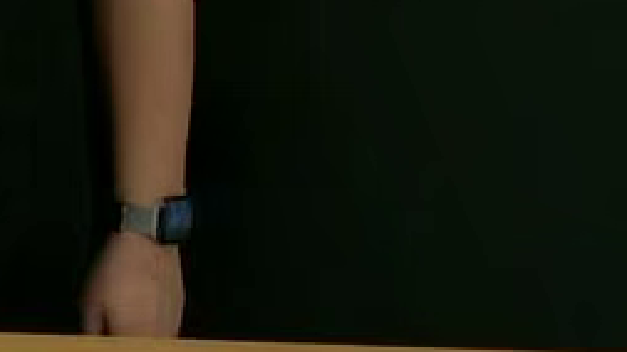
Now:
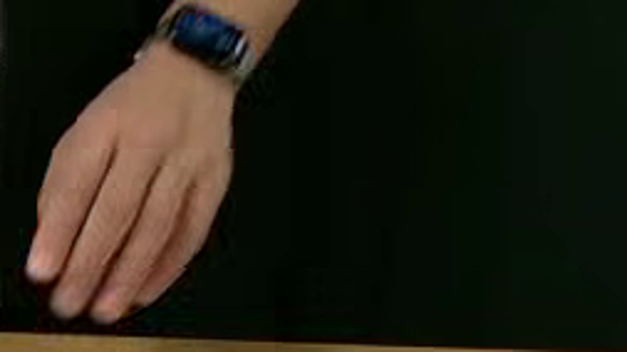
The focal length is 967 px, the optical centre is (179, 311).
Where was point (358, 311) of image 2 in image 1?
[357, 311]
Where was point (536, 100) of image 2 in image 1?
[535, 100]
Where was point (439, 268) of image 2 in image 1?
[439, 269]
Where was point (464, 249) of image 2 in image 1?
[464, 249]
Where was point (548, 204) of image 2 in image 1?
[548, 204]
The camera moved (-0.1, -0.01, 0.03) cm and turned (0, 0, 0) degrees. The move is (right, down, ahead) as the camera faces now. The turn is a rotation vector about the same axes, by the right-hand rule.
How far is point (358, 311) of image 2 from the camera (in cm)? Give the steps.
Match in image 1: (357, 311)
Lens distortion: small
With the camera's turn undone = (357, 311) rotated by (0, 0, 0) degrees = (357, 311)
Shift in x = 357 - 358 = -1 px, too small to triangulate
Depth ~ 95.6 cm
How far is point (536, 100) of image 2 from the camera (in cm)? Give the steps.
Match in image 1: (535, 100)
Lens distortion: small
With the camera's turn undone = (535, 100) rotated by (0, 0, 0) degrees = (535, 100)
Shift in x = 535 - 536 = -1 px, too small to triangulate
Depth ~ 89.5 cm
